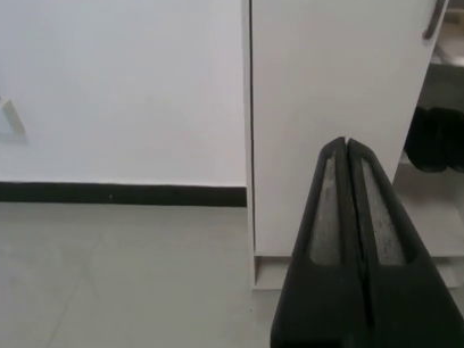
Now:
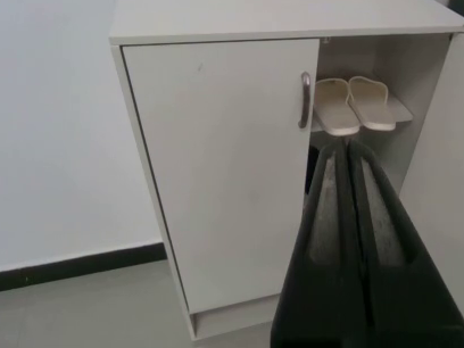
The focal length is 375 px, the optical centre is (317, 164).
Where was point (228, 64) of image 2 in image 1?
out of view
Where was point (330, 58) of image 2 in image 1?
[455, 2]
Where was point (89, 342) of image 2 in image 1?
[155, 268]
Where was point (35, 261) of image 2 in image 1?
[123, 180]
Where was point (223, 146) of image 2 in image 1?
[335, 42]
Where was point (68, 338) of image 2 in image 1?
[138, 259]
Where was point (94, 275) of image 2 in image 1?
[172, 208]
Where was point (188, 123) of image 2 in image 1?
[304, 2]
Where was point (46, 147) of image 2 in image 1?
[153, 59]
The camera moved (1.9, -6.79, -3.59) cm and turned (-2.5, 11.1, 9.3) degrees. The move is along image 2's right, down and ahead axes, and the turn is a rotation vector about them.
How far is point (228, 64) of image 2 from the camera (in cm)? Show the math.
In image 1: out of view, so can't triangulate
Estimated depth ≈ 21.9 cm
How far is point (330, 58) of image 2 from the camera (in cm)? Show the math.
In image 1: (455, 2)
Lens distortion: small
Without the rotation = (455, 2) rotated by (2.5, -11.1, -9.3) degrees = (351, -24)
Disparity in y = -24 - 58 = -82 px
Pixels from centre = -24 - 164 = -188 px
Depth = (focal length × move down - pixels from centre × move ahead) / disparity = (375 × (-6.79) - (-188) × (-3.59)) / (-82) = (-2546.25 - 674.92) / (-82) = -3221.17 / (-82) = 39.3 cm
